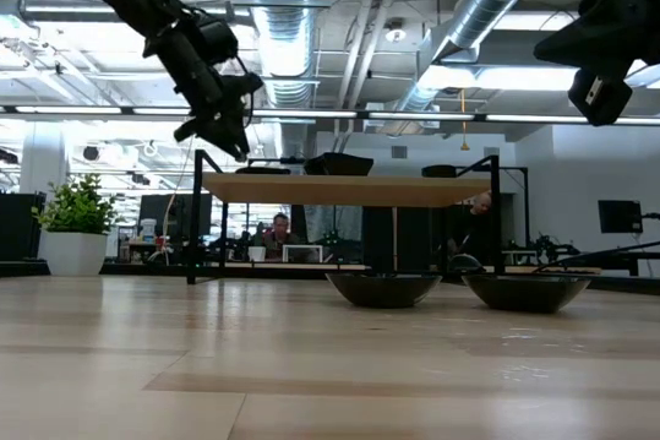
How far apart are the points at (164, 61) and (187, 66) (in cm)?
3.8
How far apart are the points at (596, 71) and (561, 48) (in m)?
0.044
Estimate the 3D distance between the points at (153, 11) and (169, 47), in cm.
5.0
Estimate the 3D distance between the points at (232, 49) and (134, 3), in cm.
16.9
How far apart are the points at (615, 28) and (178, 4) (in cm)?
53.5
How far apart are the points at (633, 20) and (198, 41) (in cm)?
54.2
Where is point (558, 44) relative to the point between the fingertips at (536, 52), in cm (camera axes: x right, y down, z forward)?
1.2, -0.1, -1.3
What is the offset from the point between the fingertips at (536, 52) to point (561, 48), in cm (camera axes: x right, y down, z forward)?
1.4, 0.2, -1.3
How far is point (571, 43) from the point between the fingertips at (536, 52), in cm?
2.7
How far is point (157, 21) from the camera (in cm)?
58.2
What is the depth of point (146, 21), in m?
0.587
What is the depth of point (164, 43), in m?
0.598
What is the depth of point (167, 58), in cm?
60.6
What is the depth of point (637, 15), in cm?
32.9
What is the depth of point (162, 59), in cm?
61.2
